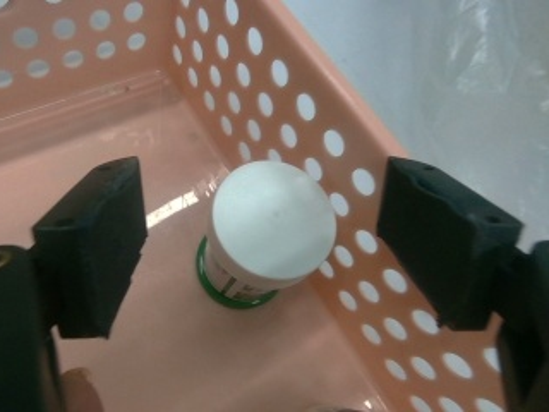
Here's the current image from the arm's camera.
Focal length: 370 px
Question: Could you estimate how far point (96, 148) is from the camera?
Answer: Roughly 16.1 cm.

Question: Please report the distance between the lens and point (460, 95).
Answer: Roughly 23.7 cm.

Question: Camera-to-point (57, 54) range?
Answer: Roughly 14.4 cm.

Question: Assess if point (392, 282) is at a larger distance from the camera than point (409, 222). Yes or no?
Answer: Yes.

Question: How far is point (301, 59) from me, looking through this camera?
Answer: Roughly 11.1 cm.

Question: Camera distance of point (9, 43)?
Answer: Roughly 13.0 cm.

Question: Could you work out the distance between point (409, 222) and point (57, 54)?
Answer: Roughly 14.8 cm.

